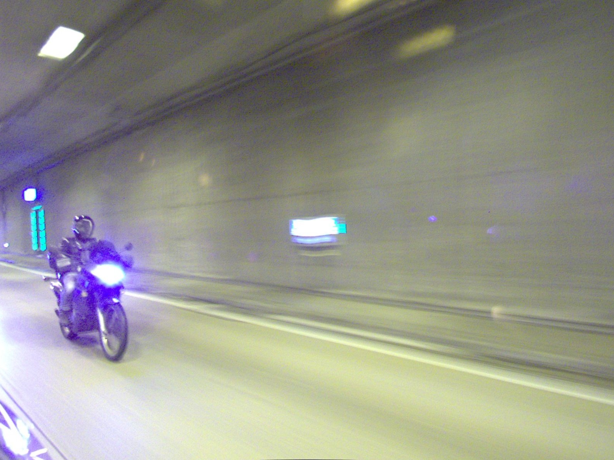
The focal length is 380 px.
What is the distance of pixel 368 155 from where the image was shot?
6784 millimetres

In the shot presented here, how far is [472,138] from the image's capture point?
5.53 meters

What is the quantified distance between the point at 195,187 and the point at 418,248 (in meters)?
6.62

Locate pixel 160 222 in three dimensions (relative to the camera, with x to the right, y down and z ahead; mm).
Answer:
(-4526, -234, 11863)

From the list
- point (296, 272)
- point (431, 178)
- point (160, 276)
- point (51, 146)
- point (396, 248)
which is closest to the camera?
point (431, 178)

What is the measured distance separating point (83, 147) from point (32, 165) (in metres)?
6.58

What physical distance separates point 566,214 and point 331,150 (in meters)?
3.99

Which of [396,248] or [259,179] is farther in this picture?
[259,179]

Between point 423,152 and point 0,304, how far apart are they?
921 cm

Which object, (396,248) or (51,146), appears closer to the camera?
(396,248)

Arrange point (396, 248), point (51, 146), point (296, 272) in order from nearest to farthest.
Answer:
point (396, 248)
point (296, 272)
point (51, 146)

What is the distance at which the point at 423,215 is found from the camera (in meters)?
6.17

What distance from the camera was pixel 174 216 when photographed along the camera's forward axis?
11274 millimetres

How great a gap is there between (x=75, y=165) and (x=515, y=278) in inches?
705

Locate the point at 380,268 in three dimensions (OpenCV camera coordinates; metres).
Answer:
(1.30, 0.67, 6.72)

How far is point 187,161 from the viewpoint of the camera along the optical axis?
1063cm

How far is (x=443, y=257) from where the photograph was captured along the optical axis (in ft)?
19.6

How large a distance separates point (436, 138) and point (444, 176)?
0.63 meters

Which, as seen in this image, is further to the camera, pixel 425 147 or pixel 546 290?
pixel 425 147

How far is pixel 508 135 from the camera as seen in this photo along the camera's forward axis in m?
5.26

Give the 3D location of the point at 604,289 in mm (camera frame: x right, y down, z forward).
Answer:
(3610, 704, 4612)

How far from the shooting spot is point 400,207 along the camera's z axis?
6411 mm

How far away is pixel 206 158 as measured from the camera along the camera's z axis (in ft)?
33.0
